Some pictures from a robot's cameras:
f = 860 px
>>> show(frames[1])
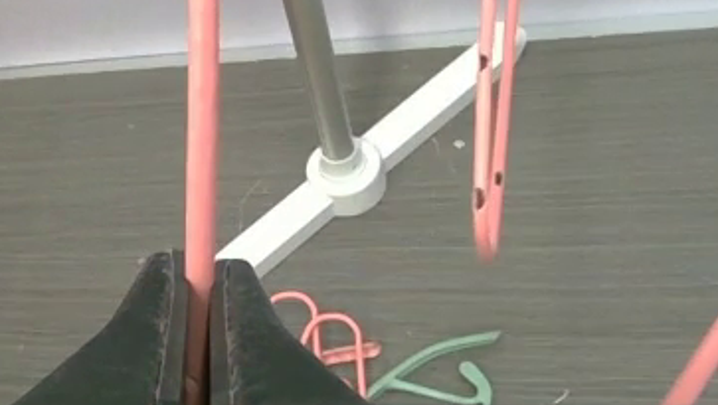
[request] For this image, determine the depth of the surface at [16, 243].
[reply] 68.1 cm
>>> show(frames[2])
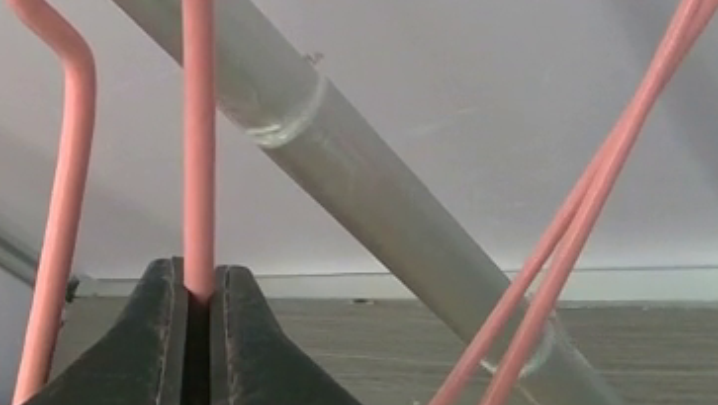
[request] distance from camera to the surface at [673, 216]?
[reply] 49.9 cm
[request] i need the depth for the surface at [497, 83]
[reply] 44.0 cm
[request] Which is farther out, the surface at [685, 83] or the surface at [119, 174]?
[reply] the surface at [119, 174]
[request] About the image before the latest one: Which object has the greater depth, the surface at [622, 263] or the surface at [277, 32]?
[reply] the surface at [277, 32]
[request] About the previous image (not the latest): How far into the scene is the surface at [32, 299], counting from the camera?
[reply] 64.7 cm
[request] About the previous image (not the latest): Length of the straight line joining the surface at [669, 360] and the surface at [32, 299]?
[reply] 45.0 cm
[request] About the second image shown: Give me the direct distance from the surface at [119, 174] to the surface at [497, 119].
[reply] 31.0 cm
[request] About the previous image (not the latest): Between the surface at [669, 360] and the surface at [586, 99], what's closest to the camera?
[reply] the surface at [669, 360]
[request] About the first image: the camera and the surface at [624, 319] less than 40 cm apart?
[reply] no
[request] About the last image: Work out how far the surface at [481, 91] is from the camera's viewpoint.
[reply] 44.9 cm
